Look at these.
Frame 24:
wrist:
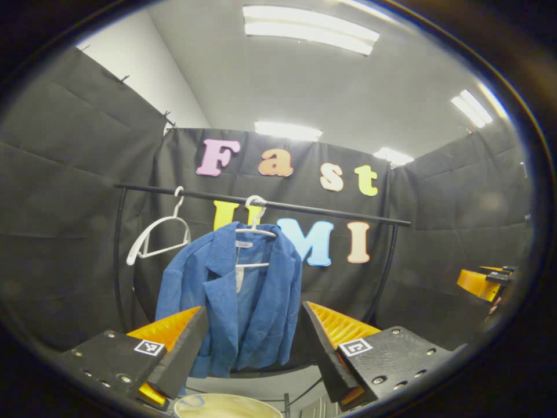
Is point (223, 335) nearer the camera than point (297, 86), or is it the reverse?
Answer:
point (223, 335)
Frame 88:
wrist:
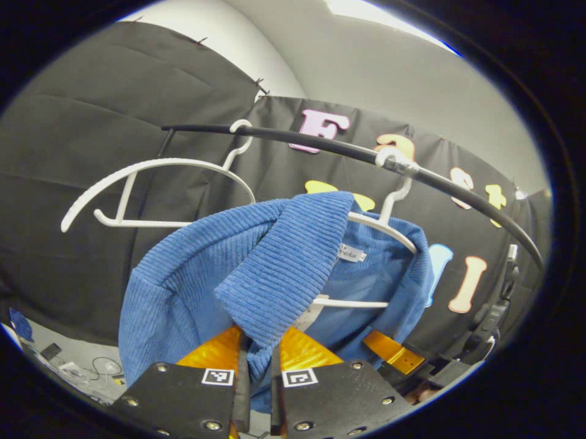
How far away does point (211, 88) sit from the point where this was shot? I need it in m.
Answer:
0.80 meters
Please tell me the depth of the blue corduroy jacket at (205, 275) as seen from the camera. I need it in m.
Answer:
0.13 meters
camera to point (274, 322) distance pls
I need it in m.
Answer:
0.10 meters
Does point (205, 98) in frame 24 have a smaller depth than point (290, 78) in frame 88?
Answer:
nope
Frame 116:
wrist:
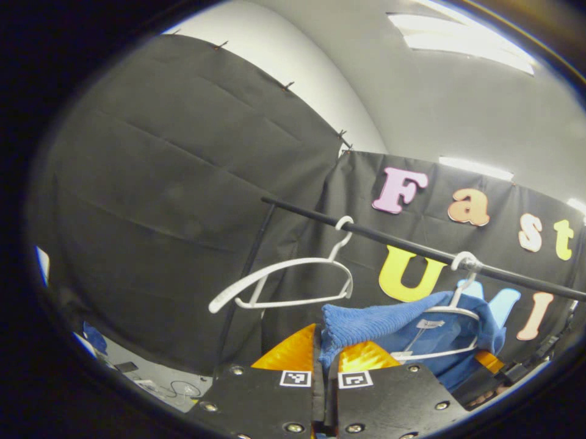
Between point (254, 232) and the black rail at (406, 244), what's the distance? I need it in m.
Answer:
0.82 meters
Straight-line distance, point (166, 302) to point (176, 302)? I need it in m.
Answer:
0.05 meters
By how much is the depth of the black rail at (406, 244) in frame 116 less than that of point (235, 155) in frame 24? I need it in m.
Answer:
0.98 meters
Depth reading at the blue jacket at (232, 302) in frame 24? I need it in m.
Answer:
0.34 meters
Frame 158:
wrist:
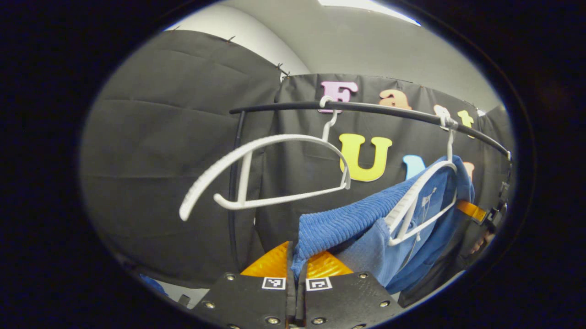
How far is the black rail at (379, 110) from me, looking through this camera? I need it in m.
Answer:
0.20 meters
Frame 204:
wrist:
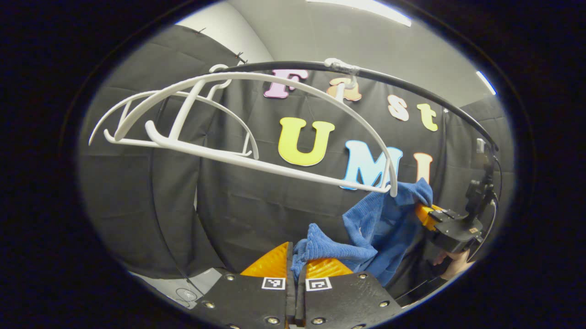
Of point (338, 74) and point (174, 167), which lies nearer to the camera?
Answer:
point (174, 167)
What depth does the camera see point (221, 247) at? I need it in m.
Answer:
0.84 meters
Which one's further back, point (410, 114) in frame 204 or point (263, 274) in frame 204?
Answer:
point (410, 114) in frame 204
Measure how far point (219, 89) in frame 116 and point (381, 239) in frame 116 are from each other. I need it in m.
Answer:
1.03 meters
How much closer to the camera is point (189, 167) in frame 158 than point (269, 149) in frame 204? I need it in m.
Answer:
0.25 meters
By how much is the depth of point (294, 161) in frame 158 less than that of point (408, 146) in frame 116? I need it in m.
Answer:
1.55 meters
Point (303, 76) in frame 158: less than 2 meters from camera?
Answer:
yep
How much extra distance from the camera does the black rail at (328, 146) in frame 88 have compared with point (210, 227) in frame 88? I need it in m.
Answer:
0.10 meters
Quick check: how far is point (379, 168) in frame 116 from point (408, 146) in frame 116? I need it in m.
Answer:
2.07 meters
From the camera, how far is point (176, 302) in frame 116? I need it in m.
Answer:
0.75 meters
